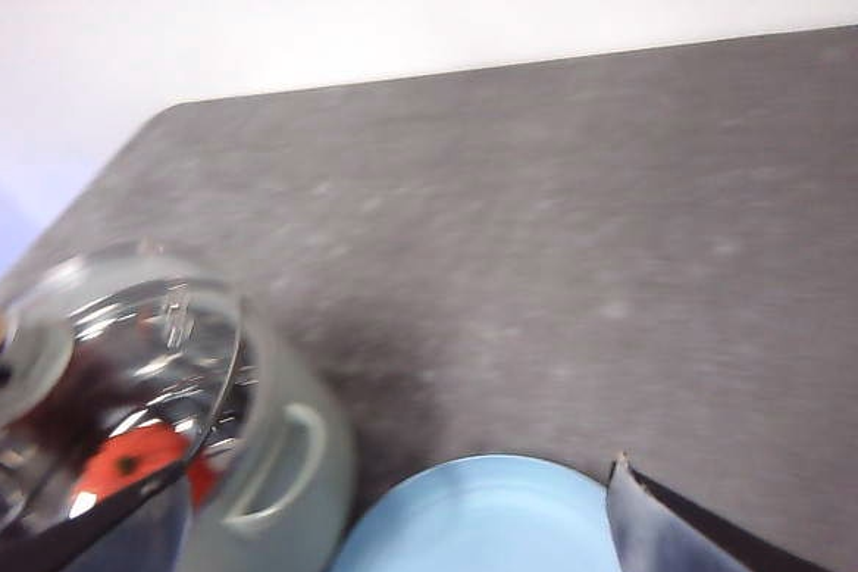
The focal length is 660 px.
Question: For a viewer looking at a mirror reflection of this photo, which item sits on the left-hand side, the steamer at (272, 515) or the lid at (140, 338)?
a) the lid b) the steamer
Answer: b) the steamer

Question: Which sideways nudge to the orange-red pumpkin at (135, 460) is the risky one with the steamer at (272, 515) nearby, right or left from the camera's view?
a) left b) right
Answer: b) right

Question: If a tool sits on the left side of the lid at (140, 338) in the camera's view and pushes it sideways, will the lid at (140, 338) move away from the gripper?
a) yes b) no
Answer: b) no

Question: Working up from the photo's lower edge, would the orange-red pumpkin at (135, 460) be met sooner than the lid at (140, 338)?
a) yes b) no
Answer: a) yes

